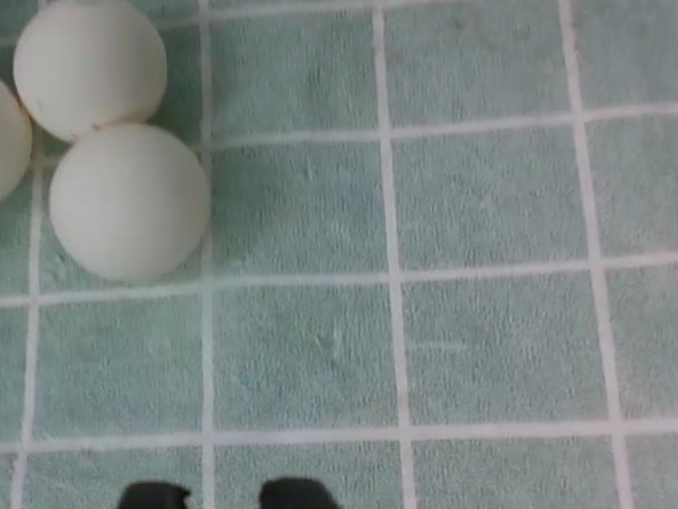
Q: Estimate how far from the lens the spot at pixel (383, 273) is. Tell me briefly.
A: The spot at pixel (383, 273) sits 310 millimetres from the camera.
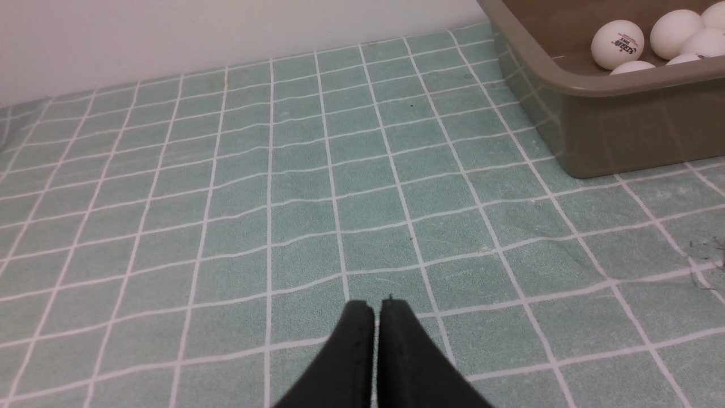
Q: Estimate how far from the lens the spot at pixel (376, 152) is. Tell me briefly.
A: The spot at pixel (376, 152) sits 401 millimetres from the camera.
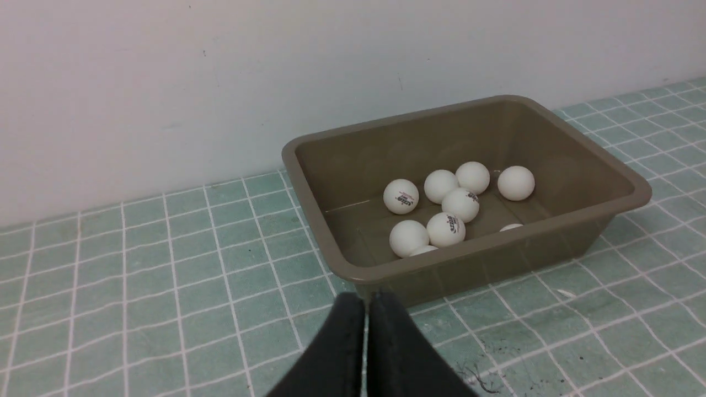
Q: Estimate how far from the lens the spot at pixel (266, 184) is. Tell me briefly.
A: The spot at pixel (266, 184) sits 625 millimetres from the camera.
